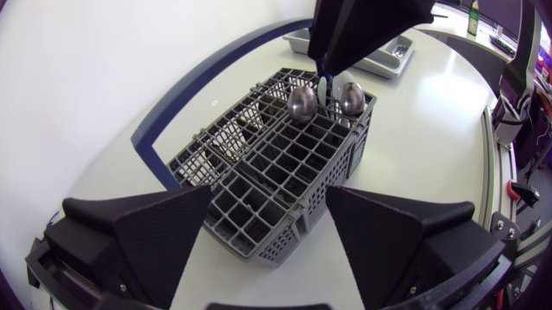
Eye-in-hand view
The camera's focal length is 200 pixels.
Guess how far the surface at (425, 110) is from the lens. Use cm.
31.9
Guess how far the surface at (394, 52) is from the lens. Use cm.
45.5
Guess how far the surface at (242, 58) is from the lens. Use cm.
60.4
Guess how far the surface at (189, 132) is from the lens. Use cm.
42.1
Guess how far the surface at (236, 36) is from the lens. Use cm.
71.6
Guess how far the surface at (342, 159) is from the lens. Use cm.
19.6
